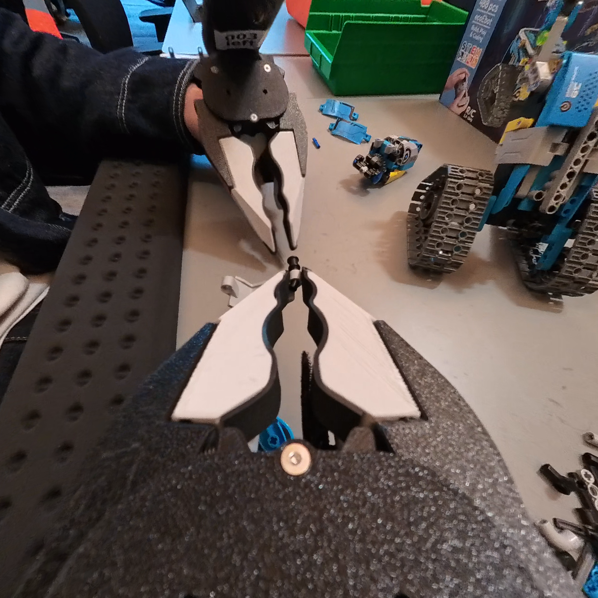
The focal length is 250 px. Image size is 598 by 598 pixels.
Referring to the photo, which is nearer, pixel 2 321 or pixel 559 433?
pixel 559 433

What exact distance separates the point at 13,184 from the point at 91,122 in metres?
0.102

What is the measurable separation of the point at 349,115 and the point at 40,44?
400mm

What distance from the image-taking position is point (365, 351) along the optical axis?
3.23 inches

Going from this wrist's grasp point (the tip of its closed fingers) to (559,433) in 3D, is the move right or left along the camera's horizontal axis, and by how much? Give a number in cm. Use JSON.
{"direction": "right", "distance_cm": 19.0}

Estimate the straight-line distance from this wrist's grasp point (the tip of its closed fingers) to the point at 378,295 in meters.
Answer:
0.118

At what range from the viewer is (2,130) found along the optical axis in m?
0.238

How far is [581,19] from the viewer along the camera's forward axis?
0.290 metres

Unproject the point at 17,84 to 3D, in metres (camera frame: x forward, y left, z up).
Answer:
(0.262, 0.294, 0.224)

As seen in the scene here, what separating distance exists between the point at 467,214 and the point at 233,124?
214mm

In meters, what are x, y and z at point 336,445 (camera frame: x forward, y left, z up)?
(0.160, -0.024, -0.094)

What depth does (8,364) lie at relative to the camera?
22.1 centimetres

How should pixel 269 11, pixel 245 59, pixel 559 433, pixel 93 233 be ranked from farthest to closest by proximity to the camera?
pixel 93 233 → pixel 245 59 → pixel 559 433 → pixel 269 11

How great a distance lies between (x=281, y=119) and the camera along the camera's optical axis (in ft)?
0.727

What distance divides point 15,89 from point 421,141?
523 millimetres

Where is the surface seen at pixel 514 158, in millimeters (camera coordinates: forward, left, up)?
(201, -173, 113)

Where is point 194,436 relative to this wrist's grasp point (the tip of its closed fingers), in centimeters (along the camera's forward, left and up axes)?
(-9.3, 2.4, -4.8)

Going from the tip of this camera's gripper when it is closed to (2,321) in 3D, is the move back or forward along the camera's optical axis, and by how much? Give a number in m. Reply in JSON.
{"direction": "forward", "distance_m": 0.071}

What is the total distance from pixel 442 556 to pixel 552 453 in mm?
216

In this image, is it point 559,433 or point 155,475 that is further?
point 559,433

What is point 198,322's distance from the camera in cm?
21.4

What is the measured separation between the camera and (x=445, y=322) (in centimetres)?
22.8

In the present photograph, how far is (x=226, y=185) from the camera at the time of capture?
21.6 centimetres

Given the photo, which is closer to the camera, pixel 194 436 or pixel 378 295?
pixel 194 436

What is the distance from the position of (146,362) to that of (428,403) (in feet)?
0.586

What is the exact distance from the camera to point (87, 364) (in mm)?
170

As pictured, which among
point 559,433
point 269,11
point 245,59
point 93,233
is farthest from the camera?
point 93,233
